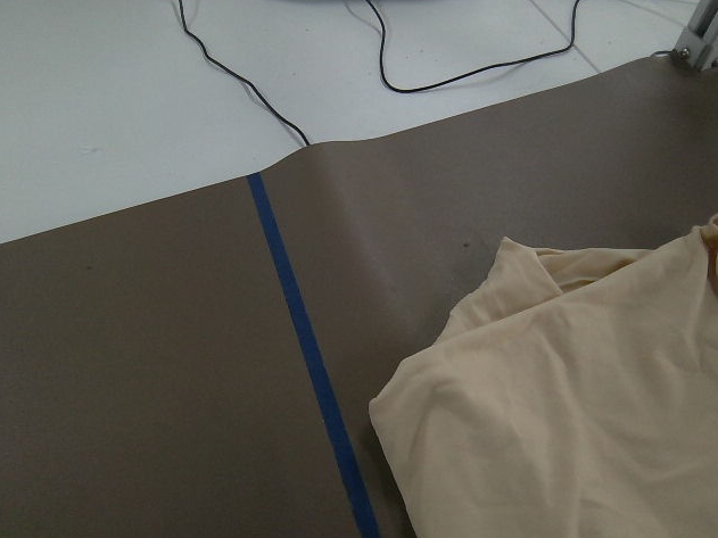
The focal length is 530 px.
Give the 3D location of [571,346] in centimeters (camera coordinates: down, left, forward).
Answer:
(4.4, -12.0, 29.7)

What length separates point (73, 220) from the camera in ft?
1.700

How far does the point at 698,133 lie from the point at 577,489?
28.9 centimetres

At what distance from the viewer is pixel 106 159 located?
560 millimetres

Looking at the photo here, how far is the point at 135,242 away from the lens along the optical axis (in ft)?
1.210

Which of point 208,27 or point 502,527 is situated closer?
point 502,527

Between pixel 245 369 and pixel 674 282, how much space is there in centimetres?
26.0

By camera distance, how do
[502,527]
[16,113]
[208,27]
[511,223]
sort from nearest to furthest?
[502,527] < [511,223] < [16,113] < [208,27]

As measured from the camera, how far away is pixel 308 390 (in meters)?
0.306

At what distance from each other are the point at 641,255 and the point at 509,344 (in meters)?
0.111

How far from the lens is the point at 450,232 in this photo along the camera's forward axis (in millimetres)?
362

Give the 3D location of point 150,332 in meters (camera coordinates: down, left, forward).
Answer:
(0.040, 0.130, 0.331)

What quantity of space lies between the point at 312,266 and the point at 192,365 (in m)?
0.097

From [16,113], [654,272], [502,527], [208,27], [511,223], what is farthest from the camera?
[208,27]

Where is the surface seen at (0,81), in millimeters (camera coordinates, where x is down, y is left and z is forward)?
(-227, 433, 639)

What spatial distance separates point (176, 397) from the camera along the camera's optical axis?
0.307 m

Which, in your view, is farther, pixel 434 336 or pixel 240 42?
pixel 240 42

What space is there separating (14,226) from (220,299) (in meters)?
0.309

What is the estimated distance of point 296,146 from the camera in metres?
0.560

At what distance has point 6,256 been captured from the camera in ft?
1.207

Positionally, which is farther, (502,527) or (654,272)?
(654,272)

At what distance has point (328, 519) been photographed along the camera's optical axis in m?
0.268
